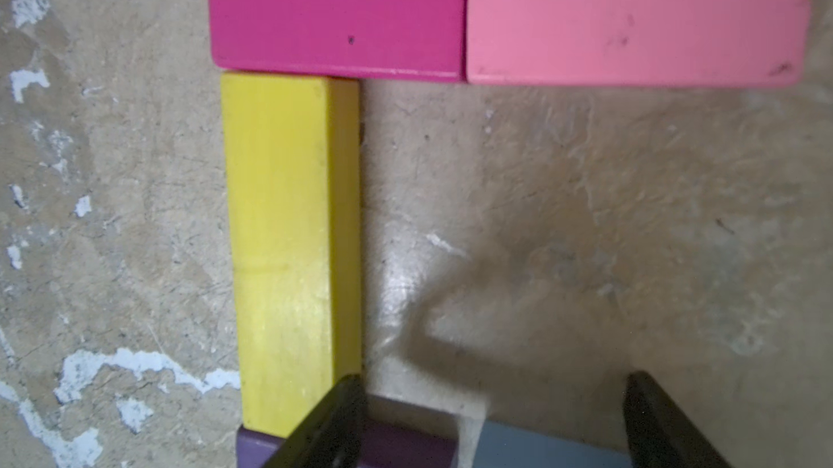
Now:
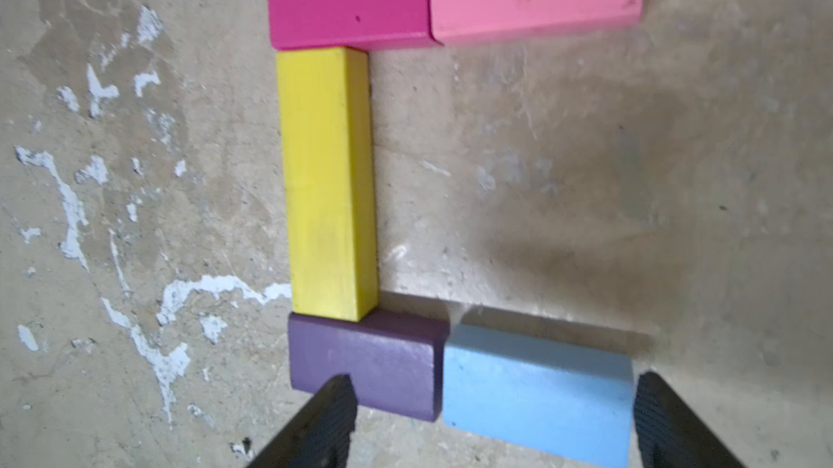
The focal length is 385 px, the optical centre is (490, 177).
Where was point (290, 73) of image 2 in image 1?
[243, 106]
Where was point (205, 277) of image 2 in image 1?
[122, 350]
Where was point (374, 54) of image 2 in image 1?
[369, 84]
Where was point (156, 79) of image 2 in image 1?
[43, 80]
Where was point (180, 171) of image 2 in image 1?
[82, 210]
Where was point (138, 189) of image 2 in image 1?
[22, 227]
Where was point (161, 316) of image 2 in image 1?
[61, 392]
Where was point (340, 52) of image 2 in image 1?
[321, 85]
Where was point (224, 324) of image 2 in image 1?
[149, 412]
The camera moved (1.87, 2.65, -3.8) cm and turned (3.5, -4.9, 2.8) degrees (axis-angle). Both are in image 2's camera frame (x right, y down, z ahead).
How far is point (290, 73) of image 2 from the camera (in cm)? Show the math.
Match in image 1: (243, 106)
Lens distortion: small
Corrected for the turn = (243, 106) rotated by (-3.5, 4.9, -2.8) degrees = (287, 144)
Disparity in y = 144 - 73 = 71 px
Pixels from centre = 144 - 177 = -33 px
Depth = (focal length * move down - pixels from centre * move ahead) / disparity = (385 * 2.65 - (-33) * (-3.8)) / 71 = (1020.25 - 125.4) / 71 = 894.85 / 71 = 12.6 cm
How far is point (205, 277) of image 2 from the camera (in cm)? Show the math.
Match in image 1: (122, 350)
Lens distortion: small, but non-square pixels can throw off triangulation
Estimated depth: about 17.5 cm
